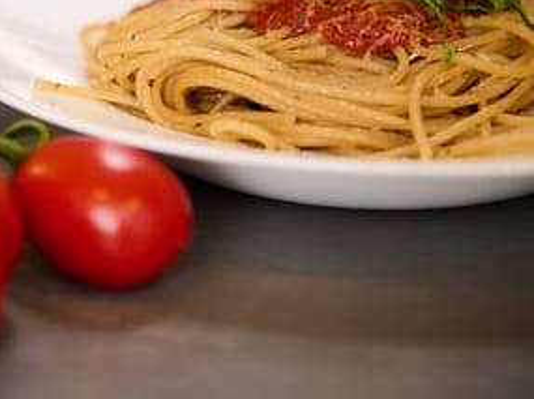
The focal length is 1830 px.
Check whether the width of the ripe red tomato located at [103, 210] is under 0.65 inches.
no

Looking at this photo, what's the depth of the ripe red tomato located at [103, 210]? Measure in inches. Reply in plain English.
Roughly 18.9 inches from the viewpoint.

